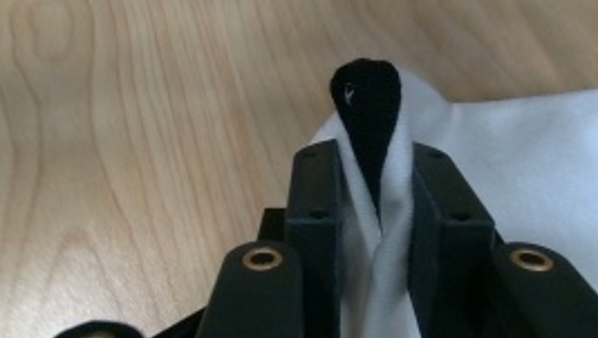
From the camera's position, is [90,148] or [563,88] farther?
[563,88]

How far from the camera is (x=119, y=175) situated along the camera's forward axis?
0.122m

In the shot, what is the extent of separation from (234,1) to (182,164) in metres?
0.059

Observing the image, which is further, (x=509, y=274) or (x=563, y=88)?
(x=563, y=88)

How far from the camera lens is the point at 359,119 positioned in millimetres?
98

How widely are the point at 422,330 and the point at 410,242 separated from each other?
0.015 meters

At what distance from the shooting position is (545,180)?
10.5cm

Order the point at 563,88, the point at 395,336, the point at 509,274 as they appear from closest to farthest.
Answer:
the point at 509,274 → the point at 395,336 → the point at 563,88

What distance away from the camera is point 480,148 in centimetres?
11.0

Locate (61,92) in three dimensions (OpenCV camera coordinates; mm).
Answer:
(-63, -20, 132)

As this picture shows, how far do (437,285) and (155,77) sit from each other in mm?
98

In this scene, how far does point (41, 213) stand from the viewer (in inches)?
4.55

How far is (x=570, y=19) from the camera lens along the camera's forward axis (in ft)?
0.523

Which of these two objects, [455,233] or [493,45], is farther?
[493,45]

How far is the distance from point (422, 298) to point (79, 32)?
121 mm

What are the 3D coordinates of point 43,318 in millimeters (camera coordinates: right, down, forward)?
(-53, 31, 105)

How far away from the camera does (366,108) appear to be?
0.323ft

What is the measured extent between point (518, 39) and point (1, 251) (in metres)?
0.156

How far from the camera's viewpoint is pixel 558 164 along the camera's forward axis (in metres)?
0.107

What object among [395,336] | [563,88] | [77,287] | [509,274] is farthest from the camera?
[563,88]

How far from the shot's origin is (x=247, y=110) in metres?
0.133

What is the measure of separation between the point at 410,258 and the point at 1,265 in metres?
0.088

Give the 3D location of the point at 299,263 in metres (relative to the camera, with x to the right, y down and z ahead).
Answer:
(0.000, 0.013, 0.069)
